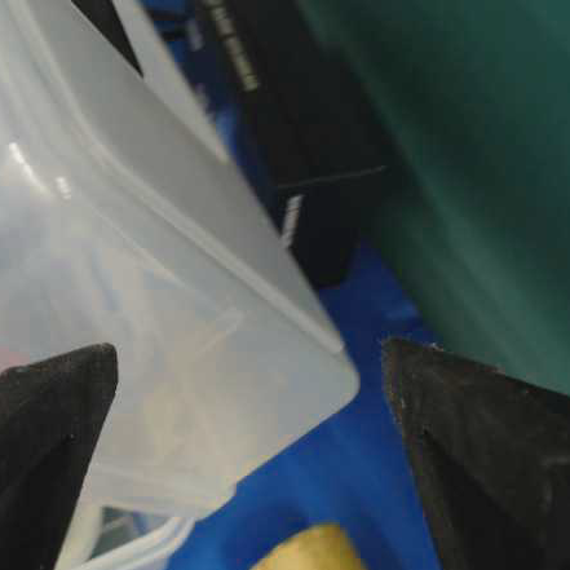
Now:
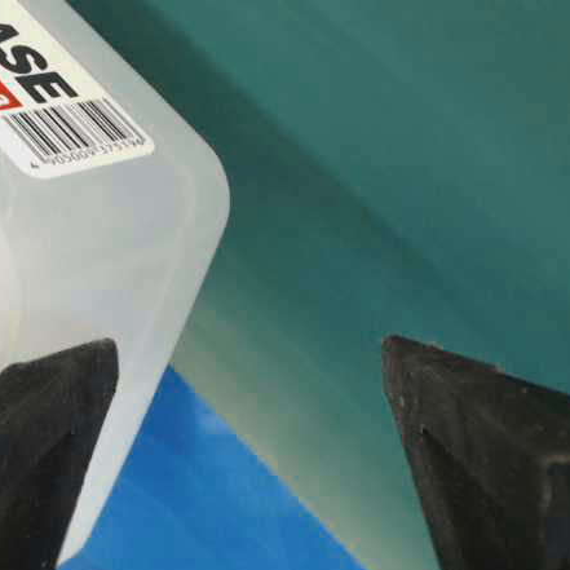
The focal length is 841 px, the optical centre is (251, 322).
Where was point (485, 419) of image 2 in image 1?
on the gripper
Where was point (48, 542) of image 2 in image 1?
on the gripper
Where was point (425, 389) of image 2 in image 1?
on the gripper
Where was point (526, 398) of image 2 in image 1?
on the gripper
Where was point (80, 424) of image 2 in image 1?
on the gripper
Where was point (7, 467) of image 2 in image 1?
on the gripper
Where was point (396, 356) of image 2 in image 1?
on the gripper
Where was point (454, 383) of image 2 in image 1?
on the gripper
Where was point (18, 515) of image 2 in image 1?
on the gripper
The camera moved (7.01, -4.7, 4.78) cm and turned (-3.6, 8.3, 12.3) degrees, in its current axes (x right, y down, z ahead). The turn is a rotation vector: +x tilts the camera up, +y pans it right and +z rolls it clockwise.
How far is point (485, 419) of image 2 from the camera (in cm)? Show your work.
Match in image 1: it moves with the camera, so can't triangulate
Estimated depth ≈ 10.4 cm
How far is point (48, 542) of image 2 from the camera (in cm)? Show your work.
Match in image 1: it moves with the camera, so can't triangulate
Estimated depth ≈ 12.4 cm
